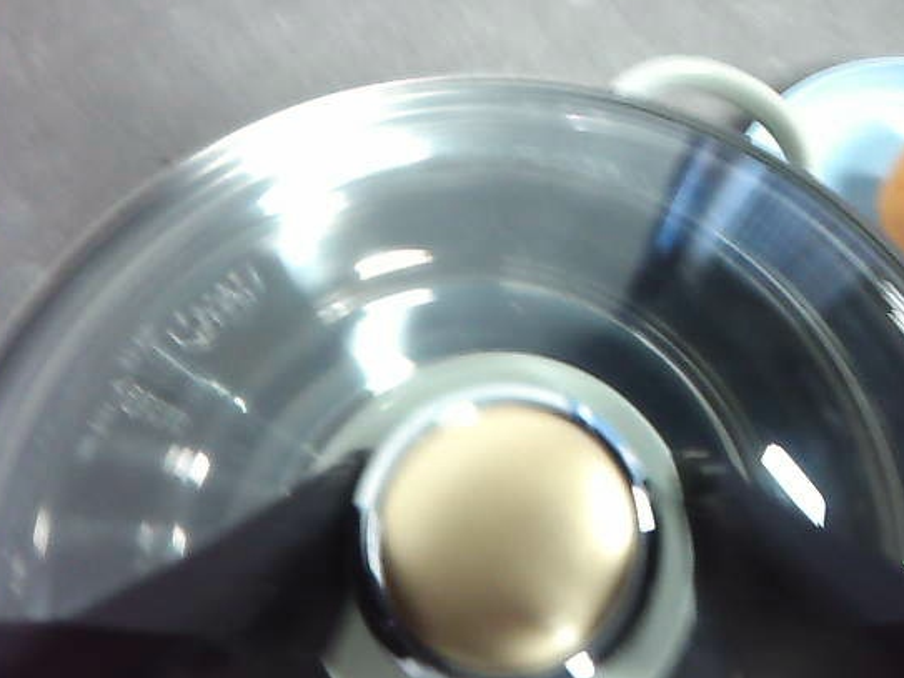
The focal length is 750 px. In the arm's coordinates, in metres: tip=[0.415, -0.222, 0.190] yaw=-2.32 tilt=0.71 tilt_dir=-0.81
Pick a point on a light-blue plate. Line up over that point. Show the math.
Light-blue plate: at (863, 110)
Going straight down, the gripper lands at: (524, 473)
Error right in the image ≈ 0.168 m
Error up in the image ≈ 0.195 m
Image right, in the arm's axes = (cos(yaw), sin(yaw)) = (cos(-2.32), sin(-2.32)) = (-0.681, -0.732)
Image up, in the arm's axes = (-sin(yaw), cos(yaw)) = (0.732, -0.681)
Move = error right * image right + error up * image up = 0.168 * (-0.681, -0.732) + 0.195 * (0.732, -0.681) = (0.028, -0.256) m
Goal = tip + move = (0.415, -0.222) + (0.028, -0.256) = (0.443, -0.478) m
Length of the move = sqrt(0.028^2 + (-0.256)^2) = 0.258 m
Lined up before moving (within 0.02 m)? 0.258 >= 0.02, so no
